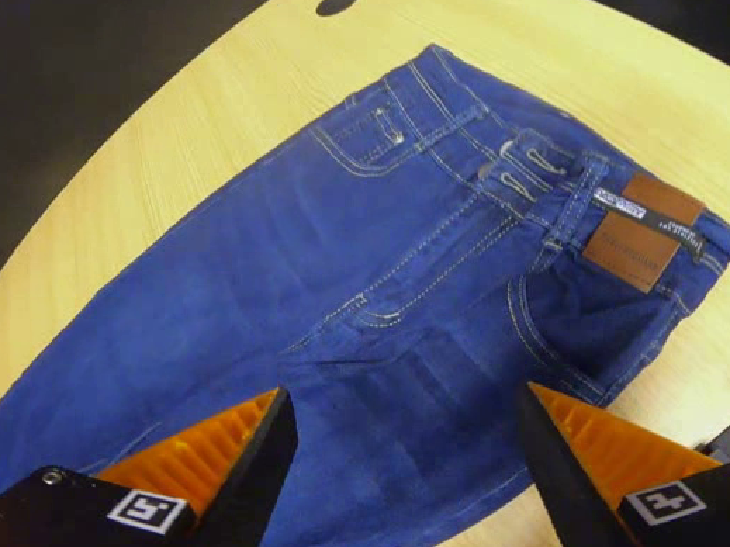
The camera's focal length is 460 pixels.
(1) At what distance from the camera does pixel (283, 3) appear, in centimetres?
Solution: ~50.1 centimetres
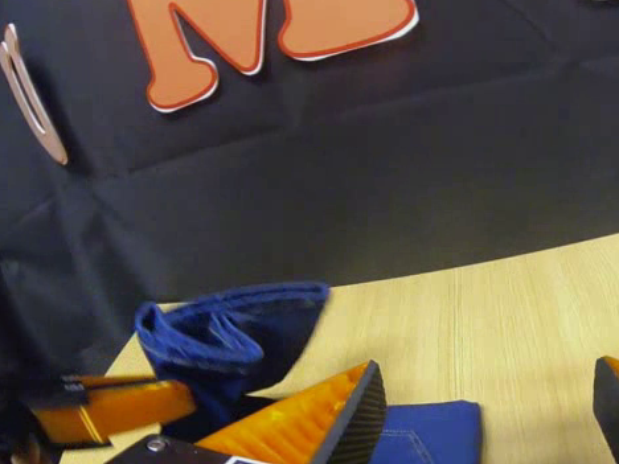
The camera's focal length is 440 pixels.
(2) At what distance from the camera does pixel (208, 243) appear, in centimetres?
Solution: ~72.3 centimetres
